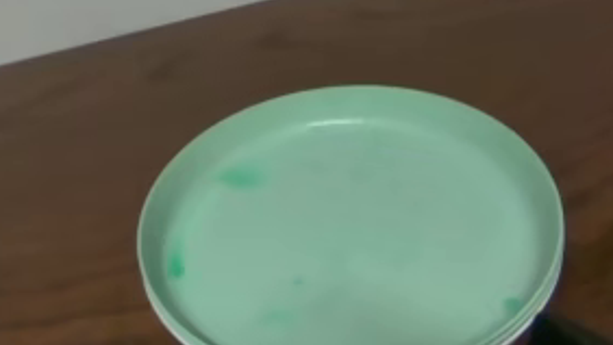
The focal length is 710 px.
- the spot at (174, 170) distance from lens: 37.5 centimeters
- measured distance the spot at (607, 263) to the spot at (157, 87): 31.2 centimeters
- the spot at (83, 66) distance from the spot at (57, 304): 27.1 centimeters
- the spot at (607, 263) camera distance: 33.5 centimeters
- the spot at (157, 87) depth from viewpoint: 51.4 centimeters
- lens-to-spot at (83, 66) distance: 55.8 centimeters
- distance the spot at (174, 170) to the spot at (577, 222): 19.3 centimeters
